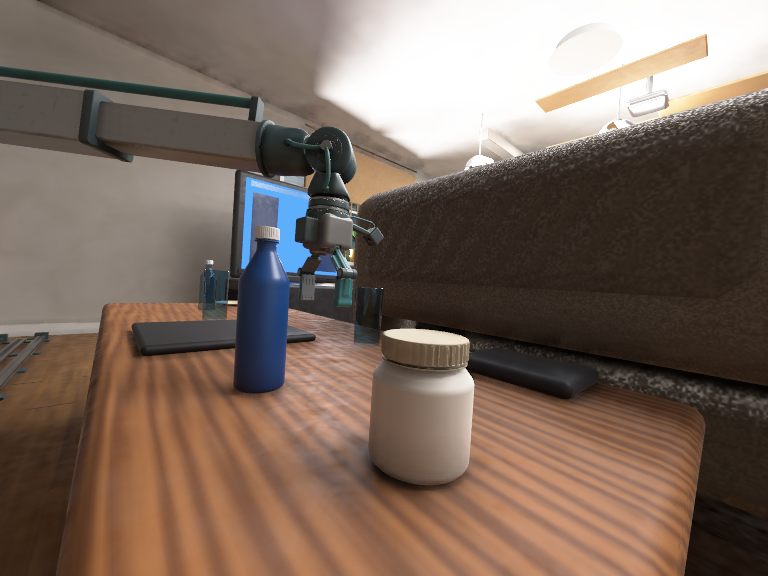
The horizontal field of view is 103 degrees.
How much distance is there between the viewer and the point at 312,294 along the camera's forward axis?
1.708 feet

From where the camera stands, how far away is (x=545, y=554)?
0.181 m

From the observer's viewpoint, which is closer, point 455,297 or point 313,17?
point 455,297

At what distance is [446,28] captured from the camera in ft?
7.990

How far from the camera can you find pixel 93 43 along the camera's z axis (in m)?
2.642

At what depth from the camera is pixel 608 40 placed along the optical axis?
202.2 cm

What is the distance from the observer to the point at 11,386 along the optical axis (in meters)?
1.451

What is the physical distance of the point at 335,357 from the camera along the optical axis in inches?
23.98

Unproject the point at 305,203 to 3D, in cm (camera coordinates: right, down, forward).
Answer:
(-78.9, -84.9, 306.9)

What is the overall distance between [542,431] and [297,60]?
11.806ft

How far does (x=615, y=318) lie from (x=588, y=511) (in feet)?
1.464

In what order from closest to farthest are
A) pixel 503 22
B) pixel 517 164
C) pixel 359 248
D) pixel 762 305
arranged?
1. pixel 762 305
2. pixel 517 164
3. pixel 359 248
4. pixel 503 22

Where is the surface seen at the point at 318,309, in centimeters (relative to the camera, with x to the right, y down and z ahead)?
(-52.9, 17.4, 246.7)

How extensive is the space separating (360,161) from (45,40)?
10.199ft

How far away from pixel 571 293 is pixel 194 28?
3581 mm

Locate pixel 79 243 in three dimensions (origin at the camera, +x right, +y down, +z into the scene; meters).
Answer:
(-2.646, -0.387, 2.653)

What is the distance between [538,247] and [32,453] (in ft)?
5.196

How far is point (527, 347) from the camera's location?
37.17 inches

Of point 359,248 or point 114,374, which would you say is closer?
point 114,374

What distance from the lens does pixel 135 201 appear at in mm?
2887

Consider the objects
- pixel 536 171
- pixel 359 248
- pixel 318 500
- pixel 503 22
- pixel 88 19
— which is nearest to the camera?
pixel 318 500

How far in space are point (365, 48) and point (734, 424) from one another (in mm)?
3289

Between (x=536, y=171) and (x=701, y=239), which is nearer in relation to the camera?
(x=701, y=239)
